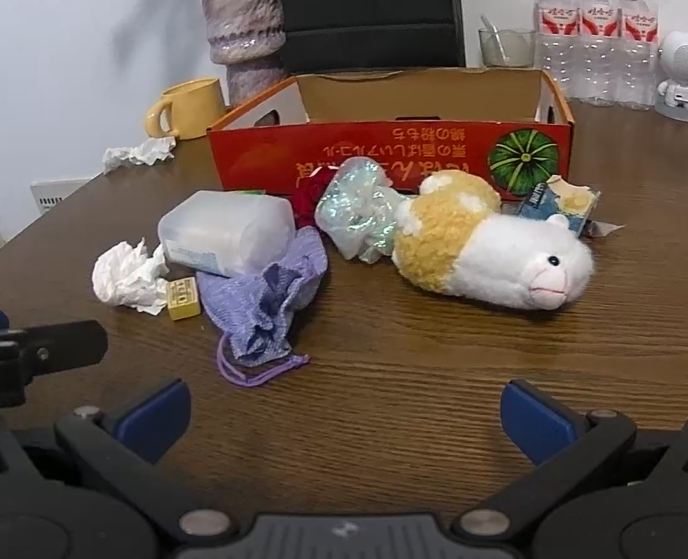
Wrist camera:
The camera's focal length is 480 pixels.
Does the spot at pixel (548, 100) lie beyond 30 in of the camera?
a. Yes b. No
b
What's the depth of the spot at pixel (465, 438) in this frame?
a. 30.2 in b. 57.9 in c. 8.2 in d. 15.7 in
c
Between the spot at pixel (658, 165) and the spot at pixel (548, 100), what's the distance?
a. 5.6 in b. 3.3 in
a
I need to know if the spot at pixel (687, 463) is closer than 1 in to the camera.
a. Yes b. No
b
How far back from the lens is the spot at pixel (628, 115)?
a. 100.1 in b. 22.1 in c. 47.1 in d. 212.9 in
b
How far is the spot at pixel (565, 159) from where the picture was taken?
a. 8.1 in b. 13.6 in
b
